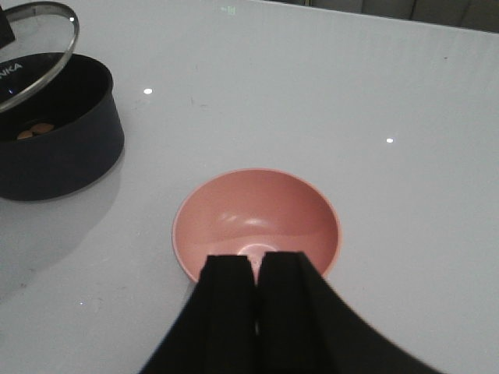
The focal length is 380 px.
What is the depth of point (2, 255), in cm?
37.4
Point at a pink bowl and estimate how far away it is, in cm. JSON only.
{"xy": [248, 212], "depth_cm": 39.2}
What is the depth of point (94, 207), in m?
0.412
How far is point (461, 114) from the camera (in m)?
0.520
